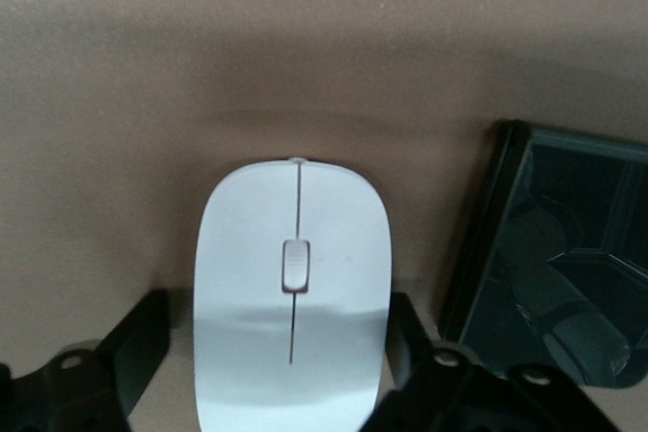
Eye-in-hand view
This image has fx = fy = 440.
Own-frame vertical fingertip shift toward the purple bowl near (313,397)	not visible
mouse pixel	(293,297)
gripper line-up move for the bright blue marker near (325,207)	no bright blue marker visible
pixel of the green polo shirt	not found
